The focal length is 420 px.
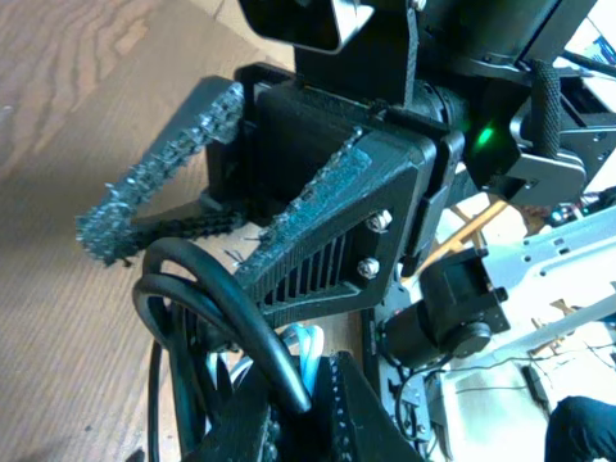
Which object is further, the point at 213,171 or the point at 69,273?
the point at 69,273

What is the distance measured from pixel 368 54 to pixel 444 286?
0.289 m

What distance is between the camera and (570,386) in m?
2.474

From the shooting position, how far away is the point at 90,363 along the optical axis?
11.99 inches

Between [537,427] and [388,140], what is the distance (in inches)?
96.44

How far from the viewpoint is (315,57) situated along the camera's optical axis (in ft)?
0.539

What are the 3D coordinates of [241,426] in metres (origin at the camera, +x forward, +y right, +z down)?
(0.062, -0.010, 0.029)

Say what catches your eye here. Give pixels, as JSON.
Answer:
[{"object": "white cable", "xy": [304, 344]}]

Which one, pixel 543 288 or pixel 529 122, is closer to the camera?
pixel 529 122

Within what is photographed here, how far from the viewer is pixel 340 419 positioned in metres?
0.068

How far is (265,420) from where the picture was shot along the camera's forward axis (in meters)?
0.064

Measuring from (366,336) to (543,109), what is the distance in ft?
1.072

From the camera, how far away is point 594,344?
2827 mm

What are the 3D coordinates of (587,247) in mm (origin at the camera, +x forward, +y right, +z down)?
(346, 234, 13)

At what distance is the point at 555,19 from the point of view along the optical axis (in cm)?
18.2

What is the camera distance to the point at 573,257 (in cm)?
34.9

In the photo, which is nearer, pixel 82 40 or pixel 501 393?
pixel 82 40

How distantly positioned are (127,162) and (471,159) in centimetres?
35.1
